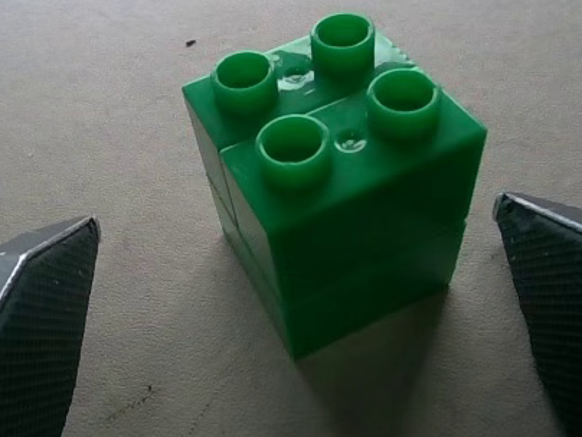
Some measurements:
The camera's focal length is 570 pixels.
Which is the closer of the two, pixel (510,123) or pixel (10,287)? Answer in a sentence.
Between pixel (510,123) and pixel (10,287), the lens is nearest to pixel (10,287).
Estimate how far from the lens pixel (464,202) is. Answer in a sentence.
Pixel (464,202) is at a depth of 85 mm.
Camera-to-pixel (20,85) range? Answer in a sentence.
Measured from the camera, pixel (20,85) is 153 mm away.
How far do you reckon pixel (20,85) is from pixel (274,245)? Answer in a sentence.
A string stretched from pixel (20,85) to pixel (274,245) would measure 115 mm.
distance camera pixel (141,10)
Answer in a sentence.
Along the camera's viewing axis, pixel (141,10) is 173 mm out.
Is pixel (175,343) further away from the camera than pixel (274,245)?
yes
